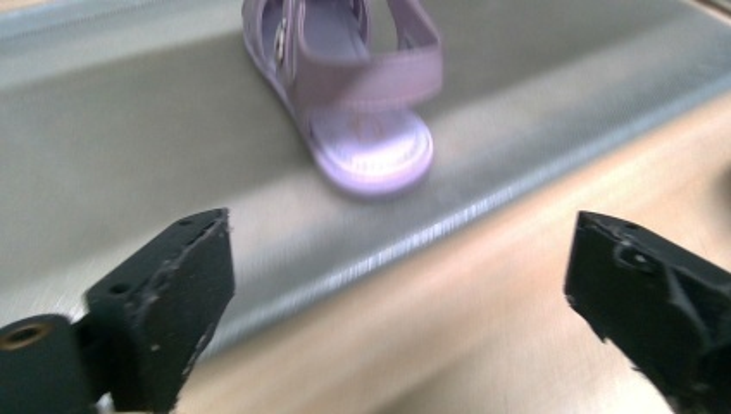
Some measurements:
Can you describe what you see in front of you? I see a light purple open-toed sandal on a grey surface next to a pale wood-coloured area, with the two dark, worn fingers of my gripper in the foreground.
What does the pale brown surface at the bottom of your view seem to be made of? Wood, or something wood-like.
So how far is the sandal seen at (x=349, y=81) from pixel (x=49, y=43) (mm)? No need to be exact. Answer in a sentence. The sandal seen at (x=349, y=81) and pixel (x=49, y=43) sit about 222 mm from each other.
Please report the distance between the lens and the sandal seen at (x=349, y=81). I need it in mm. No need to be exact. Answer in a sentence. From the viewpoint of this photo, the sandal seen at (x=349, y=81) is 131 mm away.
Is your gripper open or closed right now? It's open.
